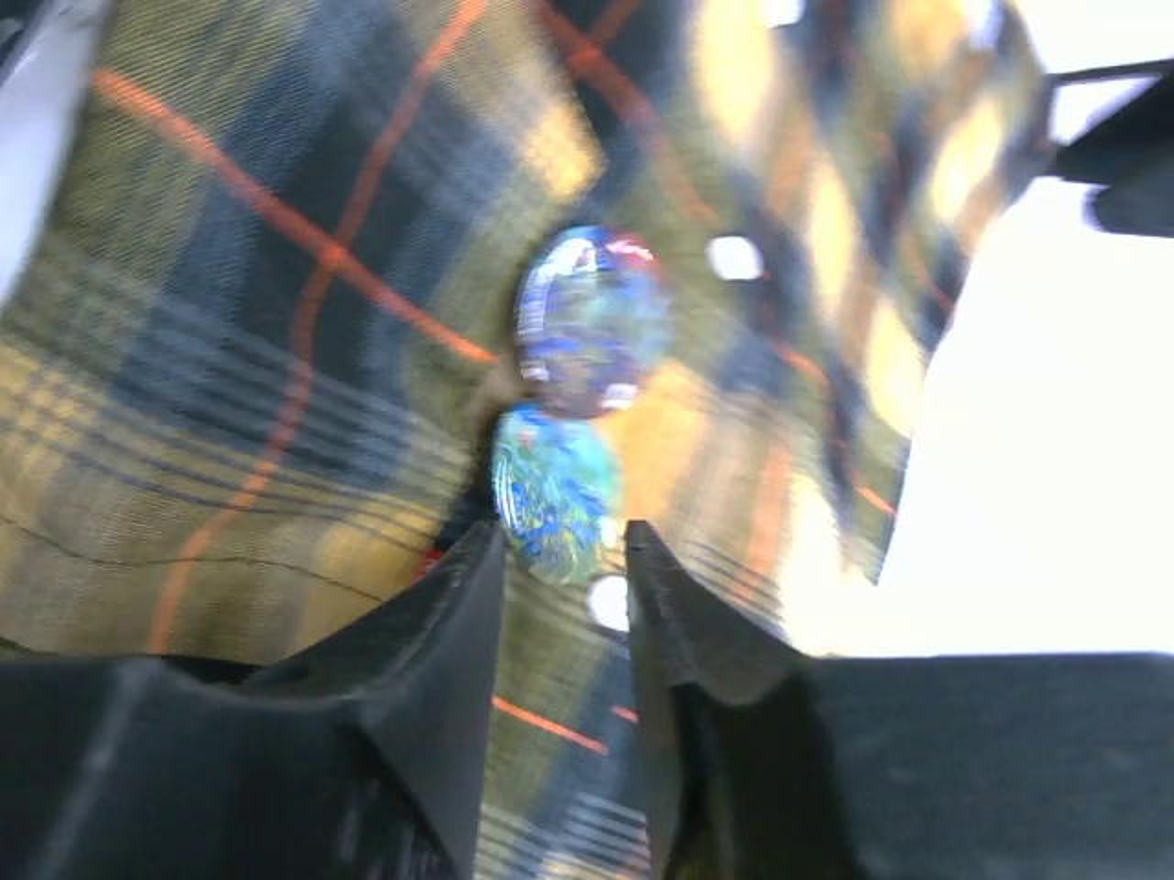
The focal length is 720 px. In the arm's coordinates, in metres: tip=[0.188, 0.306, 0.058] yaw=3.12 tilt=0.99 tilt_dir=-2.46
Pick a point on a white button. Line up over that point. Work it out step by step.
White button: at (609, 591)
Going straight down, the gripper lands at: (548, 533)
Error right in the picture ≈ 0.017 m
Error up in the picture ≈ -0.021 m
Picture right, in the arm's axes = (cos(yaw), sin(yaw)) = (cos(3.12), sin(3.12)) = (-1.000, 0.022)
Picture up, in the arm's axes = (-sin(yaw), cos(yaw)) = (-0.022, -1.000)
Move = error right · picture right + error up · picture up = 0.017 · (-1.000, 0.022) + (-0.021) · (-0.022, -1.000) = (-0.017, 0.021) m
Target = tip + move = (0.188, 0.306) + (-0.017, 0.021) = (0.171, 0.327) m
Distance to move = √((-0.017)² + 0.021²) = 0.027 m
Lined up before the move (within 0.02 m)? 0.027 ≥ 0.02, so no
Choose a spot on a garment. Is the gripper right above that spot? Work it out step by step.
Garment: at (259, 371)
Going straight down, the gripper lands at: (548, 533)
Error right in the picture ≈ -0.044 m
Error up in the picture ≈ 0.038 m
Picture right, in the arm's axes = (cos(yaw), sin(yaw)) = (cos(3.12), sin(3.12)) = (-1.000, 0.022)
Picture up, in the arm's axes = (-sin(yaw), cos(yaw)) = (-0.022, -1.000)
Move = error right · picture right + error up · picture up = -0.044 · (-1.000, 0.022) + 0.038 · (-0.022, -1.000) = (0.043, -0.039) m
Target = tip + move = (0.188, 0.306) + (0.043, -0.039) = (0.231, 0.267) m
Distance to move = √(0.043² + (-0.039)²) = 0.058 m
Lined up (within 0.02 m)? 0.058 ≥ 0.02, so no
